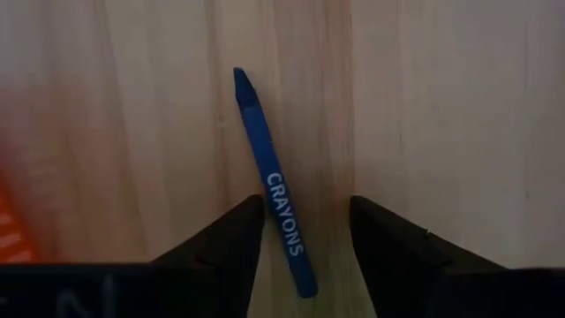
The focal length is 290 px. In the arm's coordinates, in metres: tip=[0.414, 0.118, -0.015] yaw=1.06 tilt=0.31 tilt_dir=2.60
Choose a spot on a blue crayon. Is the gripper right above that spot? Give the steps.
Blue crayon: pixel (268, 180)
Where the gripper would land: (310, 211)
Gap right in the image ≈ -0.015 m
Gap up in the image ≈ 0.013 m
Image right, in the arm's axes = (cos(yaw), sin(yaw)) = (cos(1.06), sin(1.06)) = (0.489, 0.872)
Image up, in the arm's axes = (-sin(yaw), cos(yaw)) = (-0.872, 0.489)
Move = gap right × image right + gap up × image up = -0.015 × (0.489, 0.872) + 0.013 × (-0.872, 0.489) = (-0.019, -0.007) m
New position = tip + move = (0.414, 0.118) + (-0.019, -0.007) = (0.395, 0.111) m
Distance to move = √((-0.019)² + (-0.007)²) = 0.02025 m
Lined up (within 0.02 m)? 0.02025 ≥ 0.02, so no
